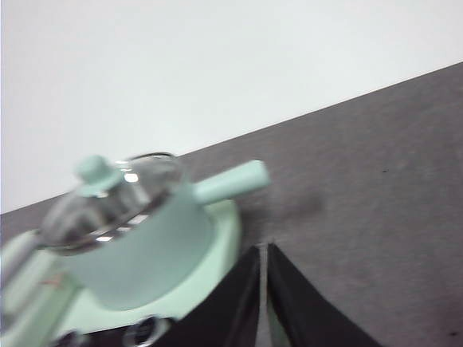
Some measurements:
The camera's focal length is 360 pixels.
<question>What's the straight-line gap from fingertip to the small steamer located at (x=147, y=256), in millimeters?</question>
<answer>About 245mm.</answer>
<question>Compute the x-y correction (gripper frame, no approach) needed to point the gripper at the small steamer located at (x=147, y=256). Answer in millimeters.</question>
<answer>Left: 107mm; down: 124mm.</answer>
